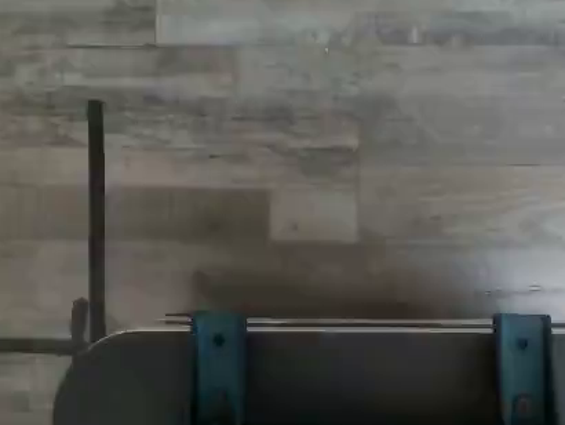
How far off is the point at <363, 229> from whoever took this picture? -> That's 98.0 cm.
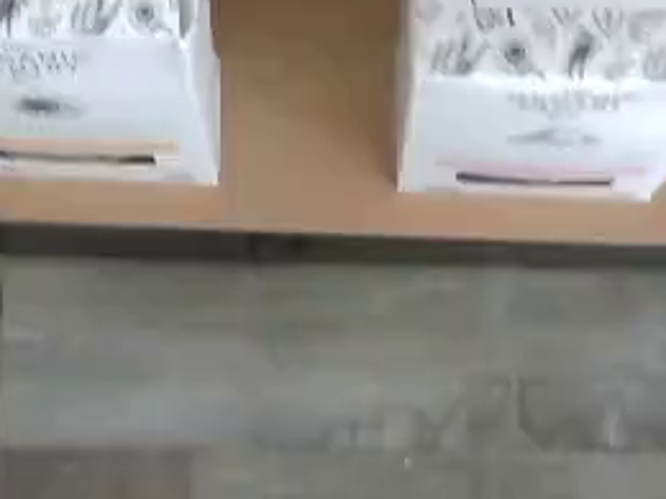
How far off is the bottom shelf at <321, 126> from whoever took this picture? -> That's 73.3 cm.
